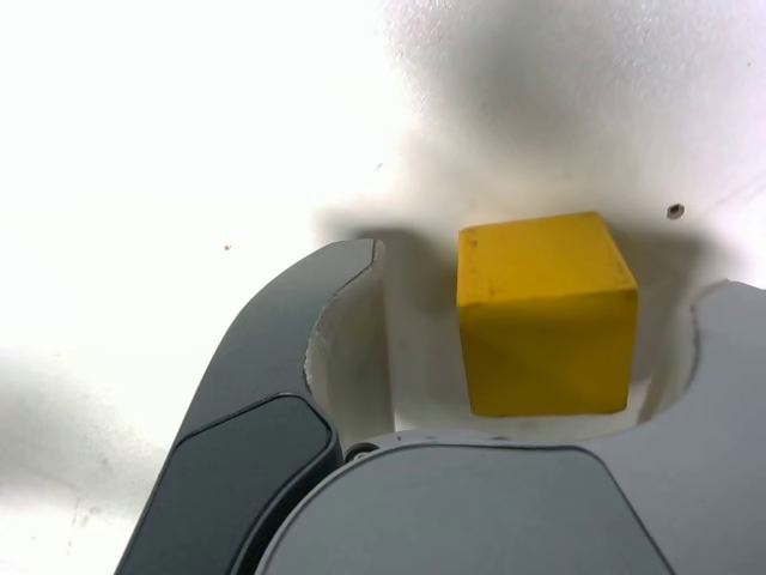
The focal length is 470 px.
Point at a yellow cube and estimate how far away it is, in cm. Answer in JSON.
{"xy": [546, 286], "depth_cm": 10.9}
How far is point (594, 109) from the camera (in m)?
0.12
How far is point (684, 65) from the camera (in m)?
0.11
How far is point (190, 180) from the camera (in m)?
0.15
